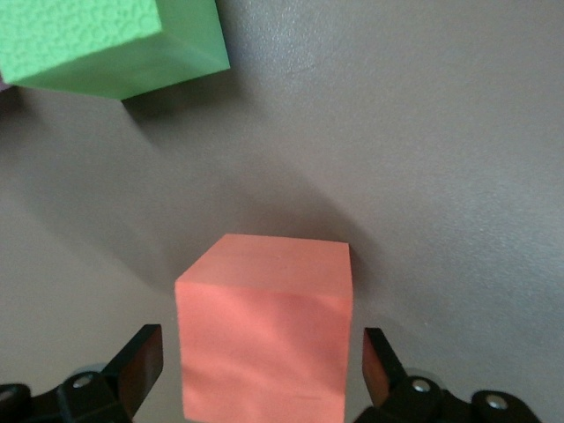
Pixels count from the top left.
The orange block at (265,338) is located 5.1cm from the end effector's fingertips.
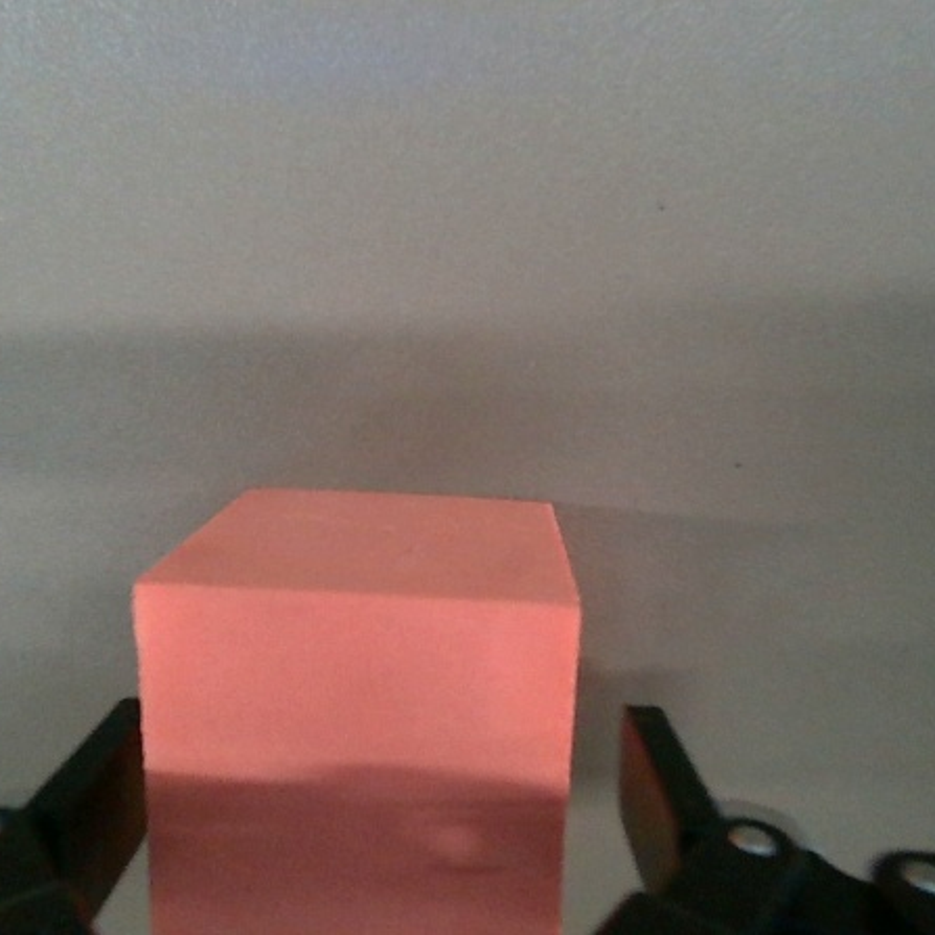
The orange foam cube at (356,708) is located 5.8cm from the end effector's fingertips.
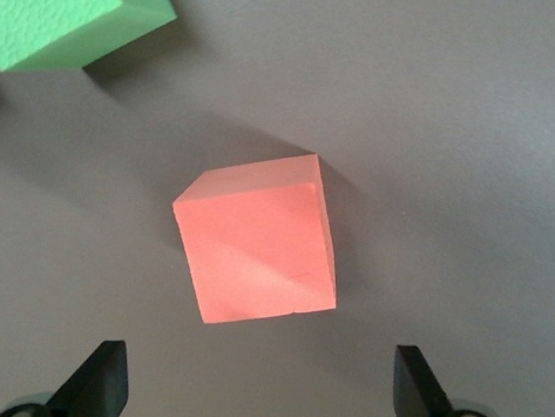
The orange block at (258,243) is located 5.1cm from the end effector's fingertips.
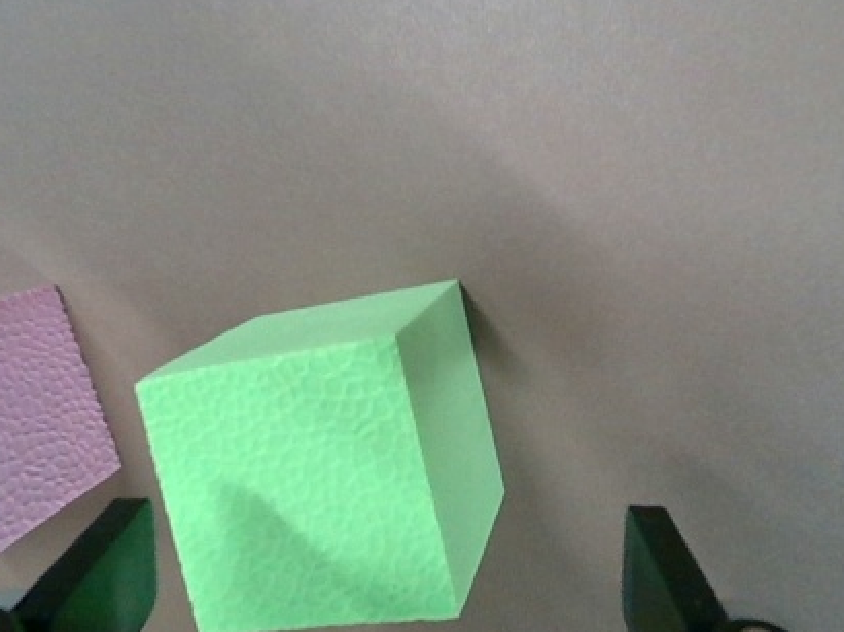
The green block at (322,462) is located 2.3cm from the end effector's fingertips.
